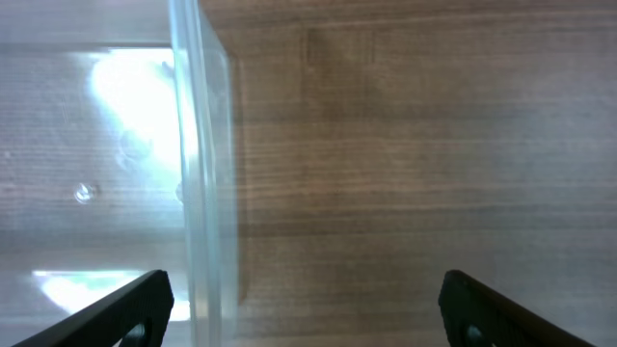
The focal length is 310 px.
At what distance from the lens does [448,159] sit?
18.3 cm

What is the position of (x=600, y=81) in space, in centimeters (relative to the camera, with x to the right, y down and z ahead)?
(16.7, -5.4, 17.8)

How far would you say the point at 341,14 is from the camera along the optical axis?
17.3 cm

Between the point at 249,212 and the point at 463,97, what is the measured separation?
141 mm

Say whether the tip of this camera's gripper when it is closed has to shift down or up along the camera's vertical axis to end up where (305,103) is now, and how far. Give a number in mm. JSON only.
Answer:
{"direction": "up", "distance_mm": 74}

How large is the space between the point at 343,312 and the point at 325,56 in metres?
0.15

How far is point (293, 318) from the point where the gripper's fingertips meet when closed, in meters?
0.11

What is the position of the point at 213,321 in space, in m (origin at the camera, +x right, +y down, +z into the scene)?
(-0.059, 0.091, 0.193)

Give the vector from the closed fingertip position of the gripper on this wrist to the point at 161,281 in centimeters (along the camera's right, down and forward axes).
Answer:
(-4.2, -0.3, -0.5)

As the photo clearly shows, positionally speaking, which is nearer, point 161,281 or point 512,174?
point 161,281

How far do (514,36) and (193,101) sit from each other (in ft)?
0.61

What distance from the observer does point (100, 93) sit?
0.579ft

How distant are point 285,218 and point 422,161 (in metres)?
0.09

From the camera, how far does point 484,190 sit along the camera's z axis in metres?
0.18

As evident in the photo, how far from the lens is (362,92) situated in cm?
17.8

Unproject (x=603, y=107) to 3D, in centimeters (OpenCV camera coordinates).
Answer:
(17.1, -3.9, 18.0)

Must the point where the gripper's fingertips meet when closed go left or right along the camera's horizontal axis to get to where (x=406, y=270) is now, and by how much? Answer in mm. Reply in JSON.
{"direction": "right", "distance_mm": 60}

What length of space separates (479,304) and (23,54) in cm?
24.5

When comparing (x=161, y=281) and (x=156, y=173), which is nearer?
(x=161, y=281)

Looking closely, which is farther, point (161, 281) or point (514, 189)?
point (514, 189)

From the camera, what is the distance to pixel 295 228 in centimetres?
18.7

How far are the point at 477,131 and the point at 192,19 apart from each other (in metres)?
0.17

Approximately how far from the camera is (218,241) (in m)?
0.19

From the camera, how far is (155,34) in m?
0.17

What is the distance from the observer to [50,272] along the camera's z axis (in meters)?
0.19
